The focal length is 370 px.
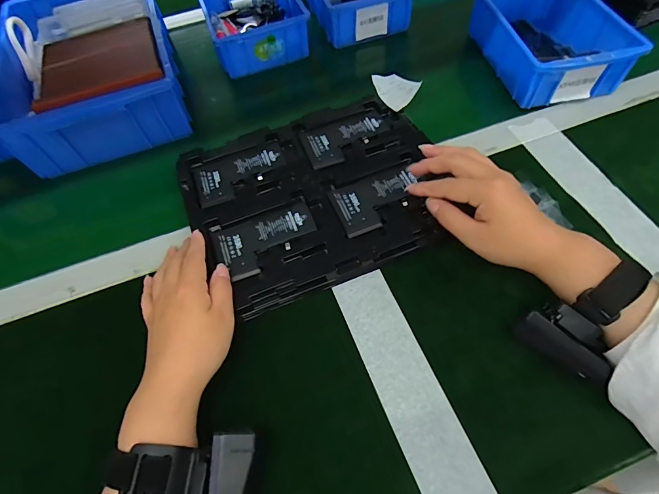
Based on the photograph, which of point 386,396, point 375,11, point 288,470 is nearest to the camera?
point 288,470

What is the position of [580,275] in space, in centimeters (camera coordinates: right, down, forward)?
(19.3, 2.2, 28.8)

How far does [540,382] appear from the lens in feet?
0.99

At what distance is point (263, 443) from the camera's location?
0.28 m

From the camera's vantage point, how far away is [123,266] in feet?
1.26

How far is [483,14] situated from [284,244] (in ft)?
1.37

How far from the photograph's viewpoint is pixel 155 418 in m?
0.26

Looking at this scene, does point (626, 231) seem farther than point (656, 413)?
Yes

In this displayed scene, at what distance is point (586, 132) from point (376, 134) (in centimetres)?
24.1

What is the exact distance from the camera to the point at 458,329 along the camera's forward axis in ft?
1.08

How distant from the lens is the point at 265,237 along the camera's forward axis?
1.223 ft

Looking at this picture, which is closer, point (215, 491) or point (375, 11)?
point (215, 491)

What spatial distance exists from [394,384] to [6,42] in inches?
25.64

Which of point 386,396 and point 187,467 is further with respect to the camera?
point 386,396

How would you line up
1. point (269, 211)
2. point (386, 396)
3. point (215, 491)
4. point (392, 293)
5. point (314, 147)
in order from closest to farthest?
point (215, 491), point (386, 396), point (392, 293), point (269, 211), point (314, 147)

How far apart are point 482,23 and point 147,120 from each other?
45.5cm

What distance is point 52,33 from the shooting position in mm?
519

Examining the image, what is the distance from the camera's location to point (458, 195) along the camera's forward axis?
31.9 centimetres

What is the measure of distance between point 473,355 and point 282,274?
0.18 meters

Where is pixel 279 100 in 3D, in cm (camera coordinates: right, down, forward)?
(-8.1, -23.7, 60.5)

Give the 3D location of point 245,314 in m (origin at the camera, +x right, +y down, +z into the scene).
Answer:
(-0.074, 0.059, 0.326)

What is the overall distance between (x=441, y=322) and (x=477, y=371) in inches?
1.93

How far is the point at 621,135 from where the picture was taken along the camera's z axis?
1.414 ft
